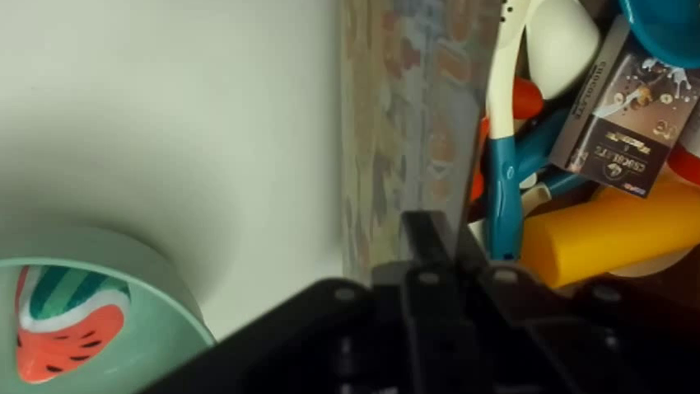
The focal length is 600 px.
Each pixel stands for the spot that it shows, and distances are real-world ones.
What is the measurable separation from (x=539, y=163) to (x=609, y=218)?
43 millimetres

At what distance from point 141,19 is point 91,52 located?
0.032 meters

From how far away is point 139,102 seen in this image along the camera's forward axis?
0.318 metres

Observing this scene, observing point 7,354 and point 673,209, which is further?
point 7,354

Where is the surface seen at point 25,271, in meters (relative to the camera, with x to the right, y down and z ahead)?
(-0.150, 0.035, 0.273)

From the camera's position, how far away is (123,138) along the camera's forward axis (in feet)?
1.072

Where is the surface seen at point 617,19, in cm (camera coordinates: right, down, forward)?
(12.5, -8.4, 28.9)

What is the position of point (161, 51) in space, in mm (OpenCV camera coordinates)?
(-98, -75, 306)

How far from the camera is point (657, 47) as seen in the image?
0.270 m

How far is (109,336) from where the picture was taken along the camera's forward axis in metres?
0.328

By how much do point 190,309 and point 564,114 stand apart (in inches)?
8.13

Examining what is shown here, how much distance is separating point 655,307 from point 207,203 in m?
0.277

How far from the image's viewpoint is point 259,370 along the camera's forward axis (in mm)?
98

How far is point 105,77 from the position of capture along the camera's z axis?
307 mm

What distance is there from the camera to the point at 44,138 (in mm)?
320

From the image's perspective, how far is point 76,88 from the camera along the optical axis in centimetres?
30.8

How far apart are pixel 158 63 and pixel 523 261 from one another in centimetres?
21.6

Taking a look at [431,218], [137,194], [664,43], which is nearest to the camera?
[431,218]

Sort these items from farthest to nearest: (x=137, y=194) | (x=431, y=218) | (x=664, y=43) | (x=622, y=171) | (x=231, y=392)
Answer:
(x=137, y=194) > (x=622, y=171) > (x=664, y=43) > (x=431, y=218) > (x=231, y=392)

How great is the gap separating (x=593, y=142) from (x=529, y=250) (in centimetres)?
6.2

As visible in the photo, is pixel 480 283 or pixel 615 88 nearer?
pixel 480 283

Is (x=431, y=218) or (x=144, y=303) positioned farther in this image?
(x=144, y=303)

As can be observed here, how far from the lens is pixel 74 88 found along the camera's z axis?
308 millimetres
